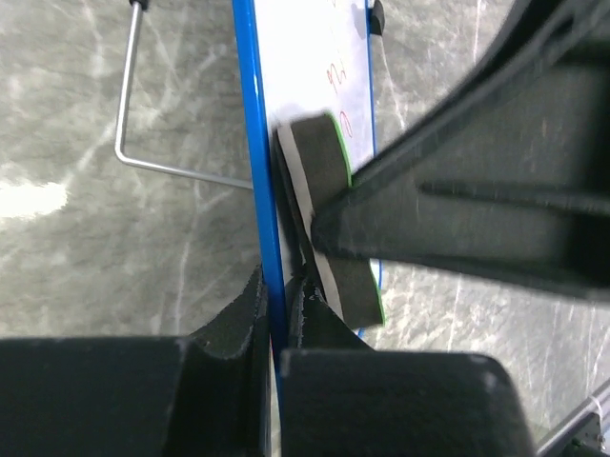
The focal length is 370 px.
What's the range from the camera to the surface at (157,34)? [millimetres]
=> 231
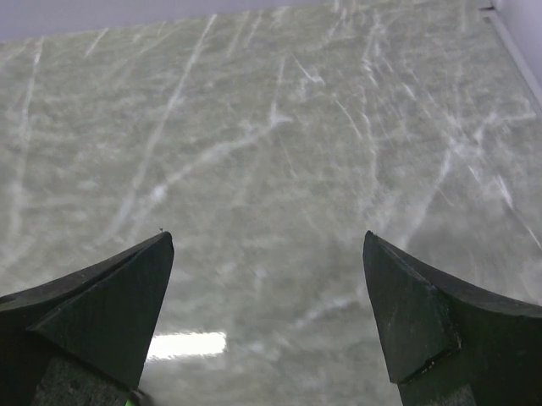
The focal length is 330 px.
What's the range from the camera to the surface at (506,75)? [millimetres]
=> 347
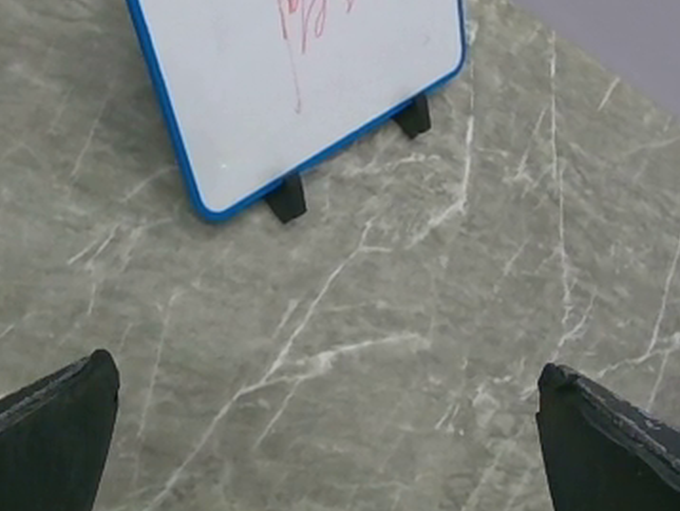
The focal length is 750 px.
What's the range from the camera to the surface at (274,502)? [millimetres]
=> 463
